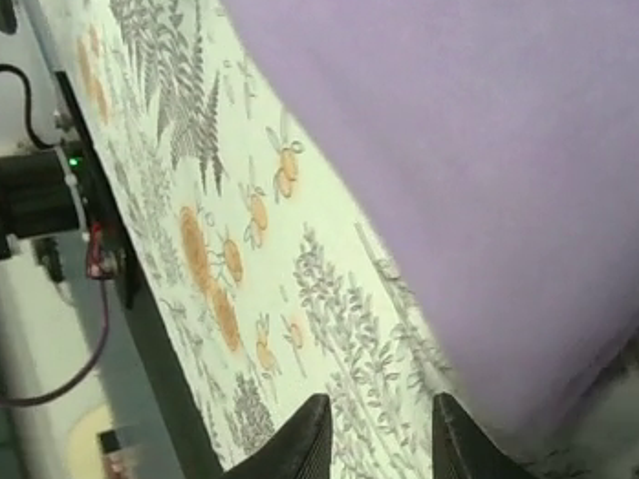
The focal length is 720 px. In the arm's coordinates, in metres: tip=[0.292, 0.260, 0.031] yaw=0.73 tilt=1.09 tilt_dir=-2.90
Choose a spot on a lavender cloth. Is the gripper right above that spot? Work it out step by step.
Lavender cloth: pixel (552, 70)
Where the gripper would land: (453, 386)
Error right in the picture ≈ 0.028 m
Error up in the picture ≈ 0.069 m
Picture right, in the arm's axes = (cos(yaw), sin(yaw)) = (cos(0.73), sin(0.73)) = (0.745, 0.667)
Picture up, in the arm's axes = (-sin(yaw), cos(yaw)) = (-0.667, 0.745)
Move = error right · picture right + error up · picture up = 0.028 · (0.745, 0.667) + 0.069 · (-0.667, 0.745) = (-0.025, 0.070) m
Target = tip + move = (0.292, 0.260) + (-0.025, 0.070) = (0.267, 0.330) m
Length of the move = √((-0.025)² + 0.070²) = 0.074 m
Lined up (within 0.02 m)? 0.074 ≥ 0.02, so no
